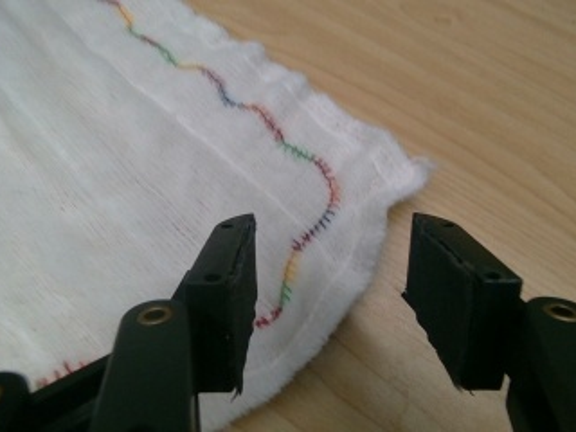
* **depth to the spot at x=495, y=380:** 2.8 inches
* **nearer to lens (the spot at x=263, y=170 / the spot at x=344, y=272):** The spot at x=344, y=272
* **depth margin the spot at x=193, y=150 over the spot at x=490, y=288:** 3.5 inches
